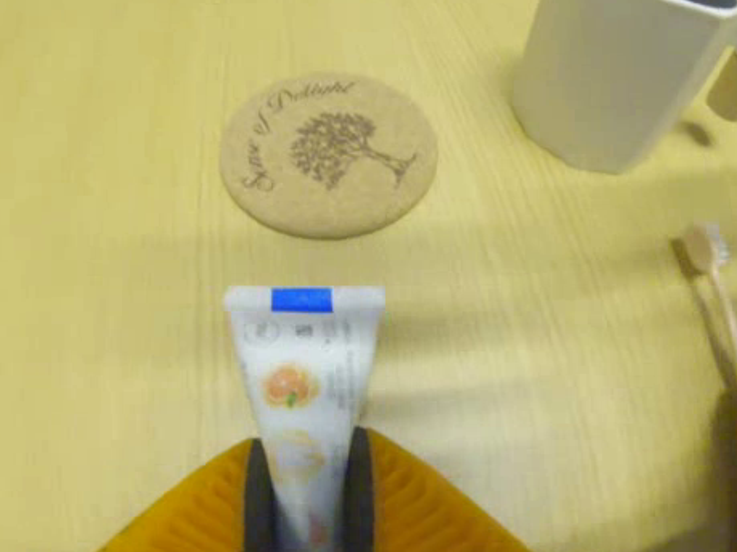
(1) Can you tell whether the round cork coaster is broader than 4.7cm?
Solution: yes
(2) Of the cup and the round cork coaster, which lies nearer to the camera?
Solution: cup
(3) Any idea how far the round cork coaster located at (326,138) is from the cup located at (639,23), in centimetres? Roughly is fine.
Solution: 15
